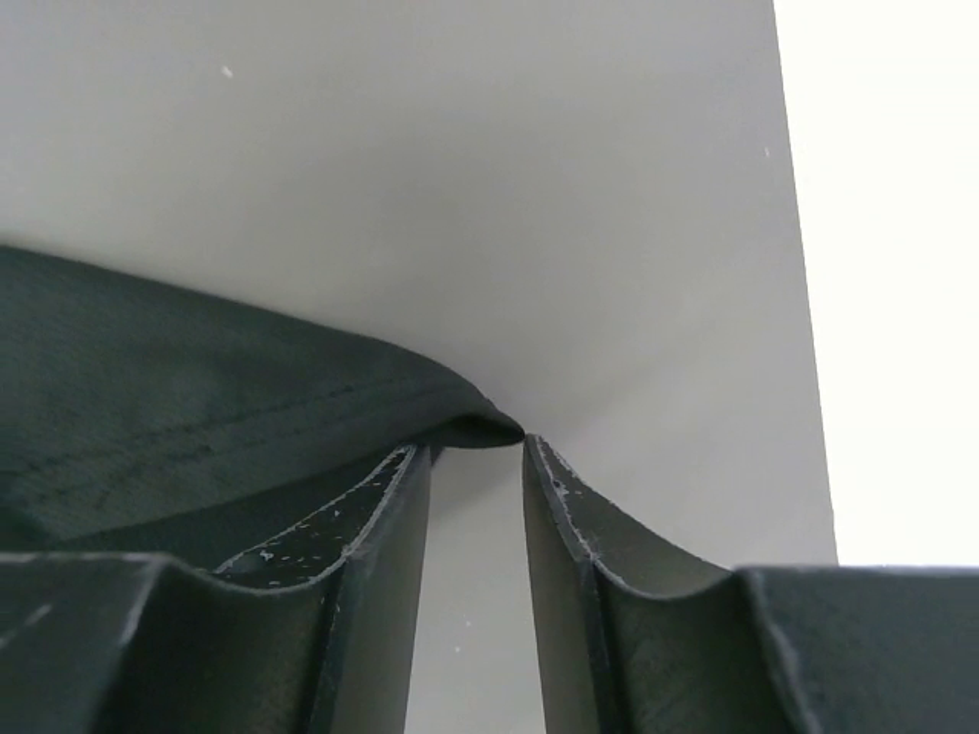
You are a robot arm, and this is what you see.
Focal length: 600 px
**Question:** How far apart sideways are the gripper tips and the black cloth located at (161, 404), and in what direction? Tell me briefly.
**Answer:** 0.069 metres to the left, more or less.

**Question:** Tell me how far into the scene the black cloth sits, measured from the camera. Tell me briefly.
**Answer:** Approximately 0.132 metres.

